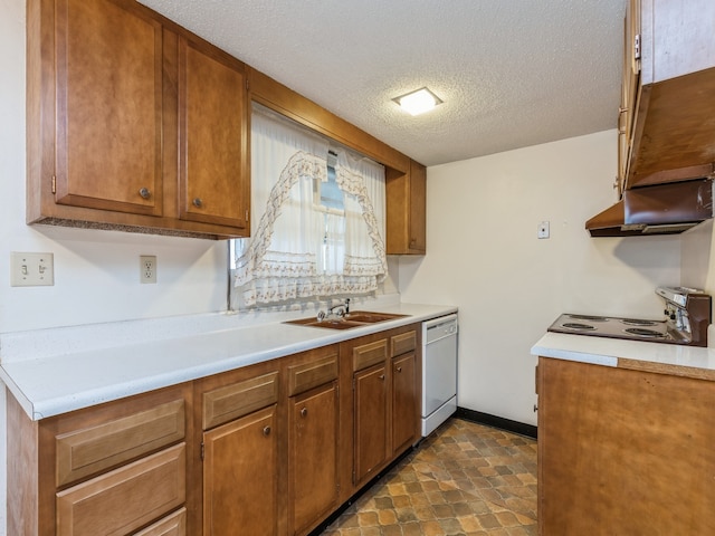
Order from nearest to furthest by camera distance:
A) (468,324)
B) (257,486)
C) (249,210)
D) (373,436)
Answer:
(257,486) < (249,210) < (373,436) < (468,324)

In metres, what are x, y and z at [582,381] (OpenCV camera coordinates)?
(0.93, 0.47, 1.47)

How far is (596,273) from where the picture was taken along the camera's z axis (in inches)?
99.3

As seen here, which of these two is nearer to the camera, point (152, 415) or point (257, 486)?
point (152, 415)

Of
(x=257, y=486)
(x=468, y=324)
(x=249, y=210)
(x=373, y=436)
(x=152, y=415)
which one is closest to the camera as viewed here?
(x=152, y=415)

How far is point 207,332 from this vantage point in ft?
5.95

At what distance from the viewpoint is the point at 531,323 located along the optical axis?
2785 mm

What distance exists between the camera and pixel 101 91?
1217 mm

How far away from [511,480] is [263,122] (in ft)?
8.60

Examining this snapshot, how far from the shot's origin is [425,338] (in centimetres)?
258

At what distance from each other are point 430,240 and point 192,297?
2179 millimetres

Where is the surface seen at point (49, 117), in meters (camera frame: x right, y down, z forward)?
(-0.97, -0.47, 1.12)

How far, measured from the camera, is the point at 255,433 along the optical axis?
1.40m

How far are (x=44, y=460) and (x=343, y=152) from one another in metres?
2.28

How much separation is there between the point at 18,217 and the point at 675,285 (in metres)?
3.37

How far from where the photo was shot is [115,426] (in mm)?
1015

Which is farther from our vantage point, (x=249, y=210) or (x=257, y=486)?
(x=249, y=210)

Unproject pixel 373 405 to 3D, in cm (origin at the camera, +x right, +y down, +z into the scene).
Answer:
(9, 80, 207)

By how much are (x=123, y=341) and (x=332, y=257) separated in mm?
1436

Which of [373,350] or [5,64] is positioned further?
[373,350]

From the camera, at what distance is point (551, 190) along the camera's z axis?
8.87ft

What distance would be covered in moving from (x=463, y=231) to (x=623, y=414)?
196cm

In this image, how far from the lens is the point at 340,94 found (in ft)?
6.54
